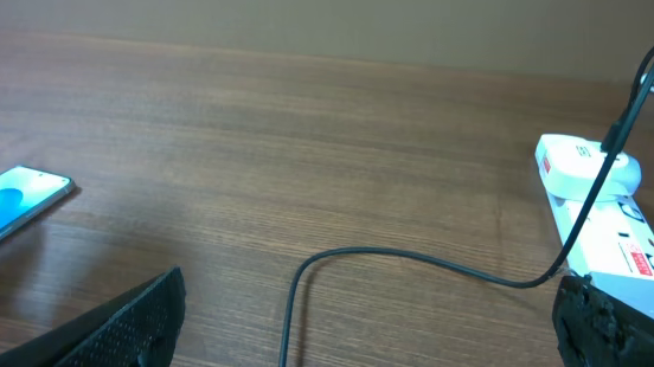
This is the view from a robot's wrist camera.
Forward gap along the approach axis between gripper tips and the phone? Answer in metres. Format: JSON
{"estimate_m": 0.205}

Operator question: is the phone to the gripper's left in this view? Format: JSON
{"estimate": true}

